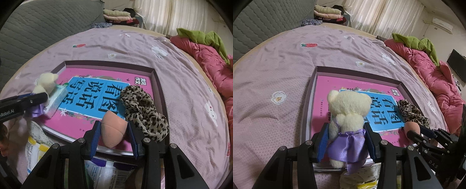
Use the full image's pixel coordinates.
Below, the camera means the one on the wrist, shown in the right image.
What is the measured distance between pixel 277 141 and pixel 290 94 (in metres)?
0.10

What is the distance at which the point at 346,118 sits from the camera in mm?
100

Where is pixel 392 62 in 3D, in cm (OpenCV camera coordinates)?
(26.2, -19.9, 49.3)

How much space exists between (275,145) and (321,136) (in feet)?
0.31

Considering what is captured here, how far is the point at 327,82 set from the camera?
0.751 feet

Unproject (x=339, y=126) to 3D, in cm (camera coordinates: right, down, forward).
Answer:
(-1.1, 3.6, 9.8)

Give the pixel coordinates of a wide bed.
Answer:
[279, 67]

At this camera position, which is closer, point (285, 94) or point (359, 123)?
point (359, 123)

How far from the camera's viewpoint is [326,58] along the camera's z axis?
0.994 ft

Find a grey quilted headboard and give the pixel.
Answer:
(265, 18)

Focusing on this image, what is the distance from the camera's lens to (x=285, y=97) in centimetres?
15.8

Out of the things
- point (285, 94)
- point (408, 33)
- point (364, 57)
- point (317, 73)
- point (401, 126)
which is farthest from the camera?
point (408, 33)

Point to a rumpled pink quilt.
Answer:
(430,74)

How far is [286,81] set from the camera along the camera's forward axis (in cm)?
18.3

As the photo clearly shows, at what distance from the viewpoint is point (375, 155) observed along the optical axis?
0.204 feet

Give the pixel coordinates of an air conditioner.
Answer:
[443,23]

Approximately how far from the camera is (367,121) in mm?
178

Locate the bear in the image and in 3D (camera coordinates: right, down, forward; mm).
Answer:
[347, 116], at (-2, 25, 103)

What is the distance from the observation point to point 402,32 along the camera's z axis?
2.10m

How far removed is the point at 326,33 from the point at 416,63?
0.82 m

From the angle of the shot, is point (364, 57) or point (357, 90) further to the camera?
point (364, 57)

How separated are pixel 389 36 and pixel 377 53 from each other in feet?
8.41

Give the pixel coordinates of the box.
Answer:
(400, 83)
